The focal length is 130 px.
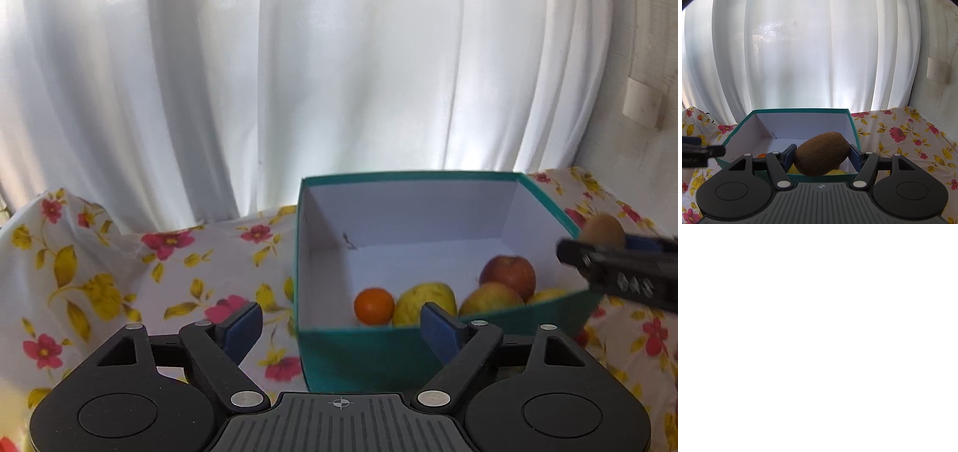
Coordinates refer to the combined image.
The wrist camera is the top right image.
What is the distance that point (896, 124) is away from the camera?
0.44 metres

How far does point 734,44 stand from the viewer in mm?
309

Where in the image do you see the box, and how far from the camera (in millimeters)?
(803,124), 371 millimeters

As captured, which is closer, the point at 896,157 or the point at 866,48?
the point at 896,157

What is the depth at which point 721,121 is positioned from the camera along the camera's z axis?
46.7cm

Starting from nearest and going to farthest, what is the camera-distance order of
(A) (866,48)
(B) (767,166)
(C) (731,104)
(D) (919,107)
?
1. (B) (767,166)
2. (A) (866,48)
3. (C) (731,104)
4. (D) (919,107)

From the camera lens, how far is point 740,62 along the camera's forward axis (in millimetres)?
350

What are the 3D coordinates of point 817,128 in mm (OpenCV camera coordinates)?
(-12, 36, 373)

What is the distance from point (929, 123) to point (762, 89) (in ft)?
2.28

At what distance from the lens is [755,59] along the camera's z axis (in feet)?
1.18

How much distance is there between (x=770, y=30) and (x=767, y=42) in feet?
0.14

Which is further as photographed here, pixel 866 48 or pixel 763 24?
pixel 866 48

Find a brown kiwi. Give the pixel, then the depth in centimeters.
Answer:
[821,153], 11.2 centimeters

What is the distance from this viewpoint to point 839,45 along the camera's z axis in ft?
1.26

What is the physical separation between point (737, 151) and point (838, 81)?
401 millimetres

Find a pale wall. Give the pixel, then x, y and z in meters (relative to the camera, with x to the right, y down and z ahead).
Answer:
[924, 86], at (0.463, -0.135, 0.434)

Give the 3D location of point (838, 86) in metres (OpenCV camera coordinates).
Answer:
(0.064, -0.113, 0.467)

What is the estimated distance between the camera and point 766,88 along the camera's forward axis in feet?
1.40

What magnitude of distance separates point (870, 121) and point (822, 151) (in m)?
0.40

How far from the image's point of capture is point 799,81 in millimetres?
441
